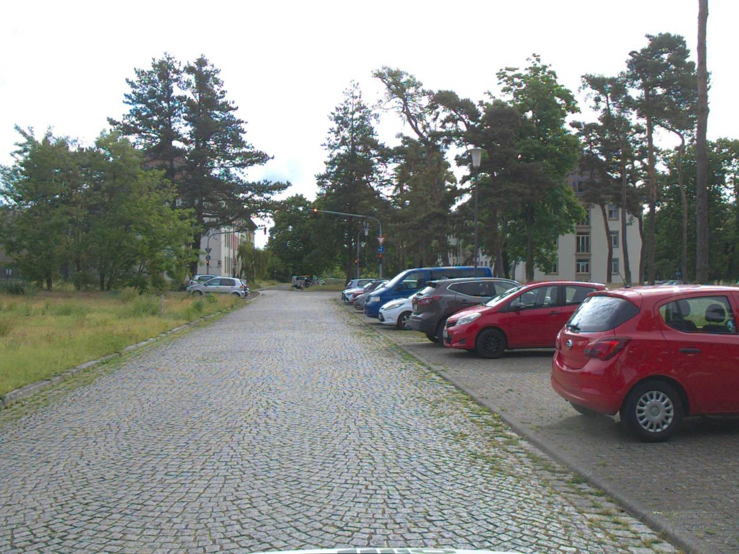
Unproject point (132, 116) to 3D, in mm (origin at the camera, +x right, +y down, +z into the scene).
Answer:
(-21175, -13698, 66155)

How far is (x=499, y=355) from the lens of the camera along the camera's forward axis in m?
15.1

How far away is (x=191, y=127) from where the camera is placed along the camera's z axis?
223 ft

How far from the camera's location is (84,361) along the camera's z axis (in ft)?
43.5

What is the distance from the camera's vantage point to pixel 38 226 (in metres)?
44.9

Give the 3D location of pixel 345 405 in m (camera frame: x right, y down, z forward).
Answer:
(-0.29, 1.48, 9.07)

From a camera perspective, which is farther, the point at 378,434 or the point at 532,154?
the point at 532,154

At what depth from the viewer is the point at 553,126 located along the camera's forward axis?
200 ft

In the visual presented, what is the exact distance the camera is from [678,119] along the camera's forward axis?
55.8 metres

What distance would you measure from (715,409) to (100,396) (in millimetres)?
7332

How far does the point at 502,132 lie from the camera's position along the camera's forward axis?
160 feet

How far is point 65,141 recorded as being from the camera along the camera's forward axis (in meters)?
47.4

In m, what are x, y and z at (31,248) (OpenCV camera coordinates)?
(-19.92, -1.62, 43.60)

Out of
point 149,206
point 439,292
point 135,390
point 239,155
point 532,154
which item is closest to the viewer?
point 135,390

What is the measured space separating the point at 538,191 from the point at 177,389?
45.6m

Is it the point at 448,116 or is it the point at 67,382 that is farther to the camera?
the point at 448,116

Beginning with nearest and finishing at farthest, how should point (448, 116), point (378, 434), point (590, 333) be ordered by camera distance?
1. point (378, 434)
2. point (590, 333)
3. point (448, 116)

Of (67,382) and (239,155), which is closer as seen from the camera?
(67,382)

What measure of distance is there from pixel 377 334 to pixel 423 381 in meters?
10.0

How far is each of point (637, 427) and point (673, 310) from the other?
196 centimetres

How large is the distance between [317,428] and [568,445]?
8.17 feet

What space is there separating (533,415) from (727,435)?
6.84 feet

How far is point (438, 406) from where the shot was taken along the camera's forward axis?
919cm
